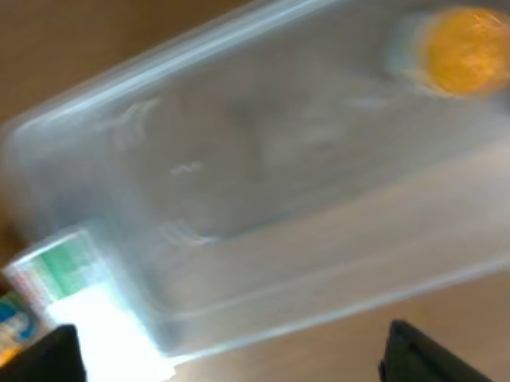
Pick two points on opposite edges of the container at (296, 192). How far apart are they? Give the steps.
Actual size ≈ 21.0 cm
Edges: (240, 10), (358, 311)
Size in the image = √((358 - 240)² + (311 - 10)²) = 323 px
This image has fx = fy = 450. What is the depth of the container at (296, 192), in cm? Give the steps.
Distance from the camera = focal length × actual size / size in the image = 450 × 21.0 / 323 = 29.3 cm
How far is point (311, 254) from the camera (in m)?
0.299
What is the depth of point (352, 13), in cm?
25.2
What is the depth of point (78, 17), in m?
0.264
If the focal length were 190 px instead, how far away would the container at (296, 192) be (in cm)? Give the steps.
Distance from the camera = focal length × actual size / size in the image = 190 × 21.0 / 323 = 12.4 cm
